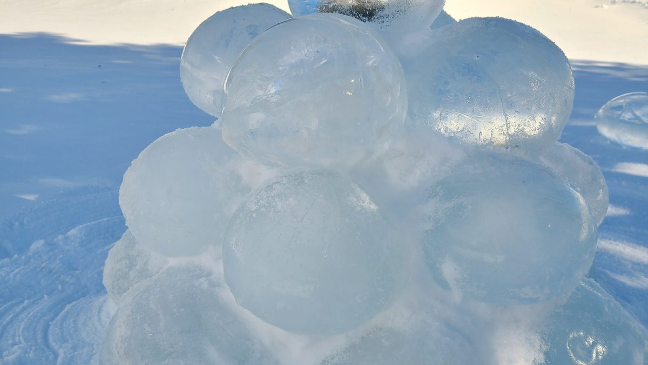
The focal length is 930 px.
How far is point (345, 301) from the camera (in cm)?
96.8
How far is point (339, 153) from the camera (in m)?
1.012
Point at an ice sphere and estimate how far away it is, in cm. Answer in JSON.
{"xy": [314, 93], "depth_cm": 97.8}
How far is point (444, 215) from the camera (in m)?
1.025
